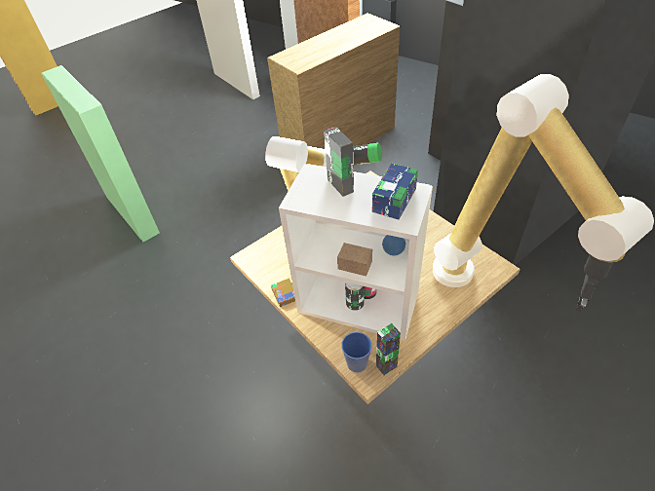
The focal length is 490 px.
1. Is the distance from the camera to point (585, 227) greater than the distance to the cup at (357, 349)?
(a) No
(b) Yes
a
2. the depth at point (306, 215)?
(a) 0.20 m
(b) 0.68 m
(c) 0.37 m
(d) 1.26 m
d
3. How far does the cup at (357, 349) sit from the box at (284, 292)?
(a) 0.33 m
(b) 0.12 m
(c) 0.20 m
a
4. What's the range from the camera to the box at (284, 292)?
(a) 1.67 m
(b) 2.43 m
a
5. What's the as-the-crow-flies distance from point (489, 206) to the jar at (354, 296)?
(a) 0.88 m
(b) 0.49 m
b
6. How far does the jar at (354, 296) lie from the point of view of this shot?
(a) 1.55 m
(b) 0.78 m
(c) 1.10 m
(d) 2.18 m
a
